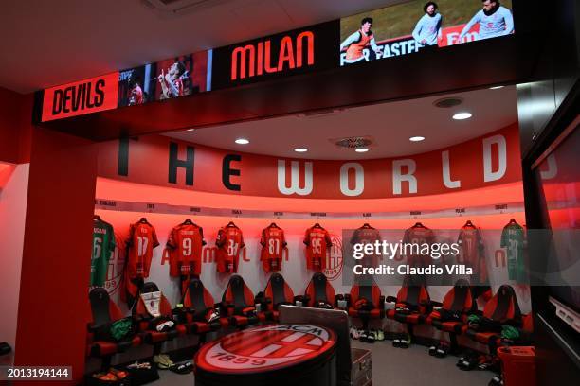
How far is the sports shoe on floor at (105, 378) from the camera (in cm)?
357.2
